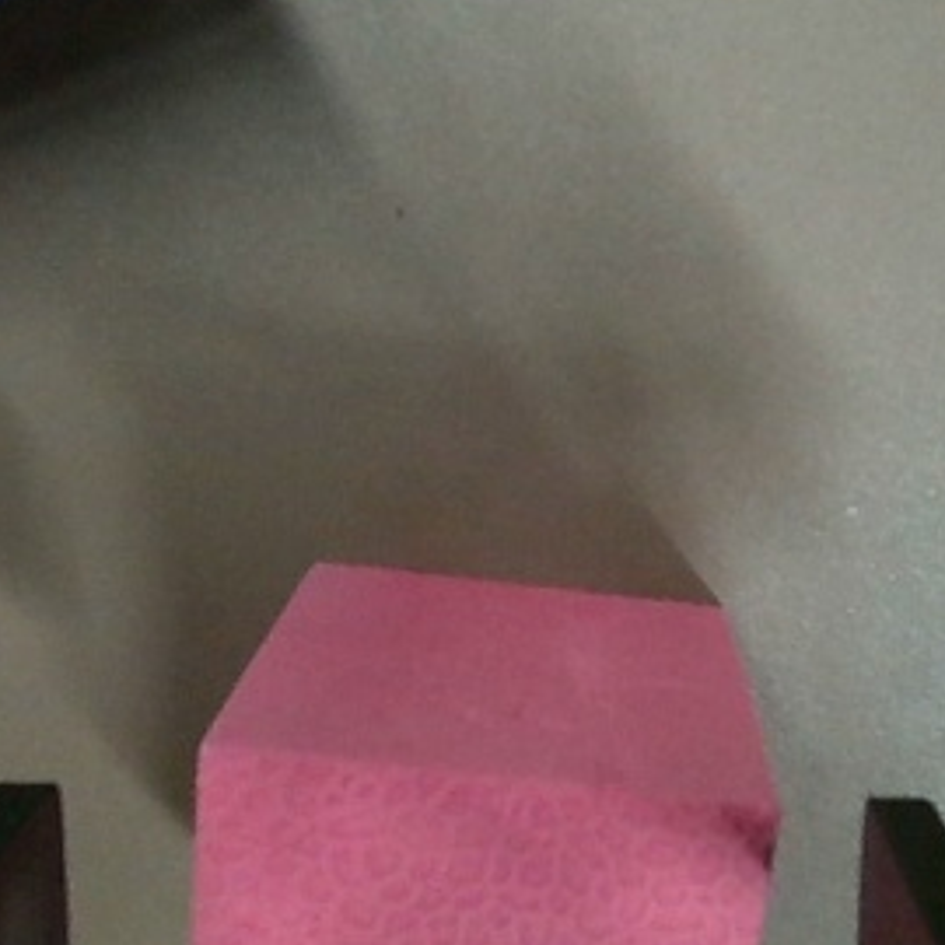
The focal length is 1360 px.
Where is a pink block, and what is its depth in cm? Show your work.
Location: (488, 810)
Endpoints: (197, 868), (766, 907)
Size in pixels = √((766 - 197)² + (907 - 868)²) = 570 px
Real size ≈ 5.9 cm
Distance from the camera = focal length · real size / size in pixels = 1360 · 5.9 / 570 = 14.1 cm
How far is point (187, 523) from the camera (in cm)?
19.5
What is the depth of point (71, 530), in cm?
19.6
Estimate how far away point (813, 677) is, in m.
0.198
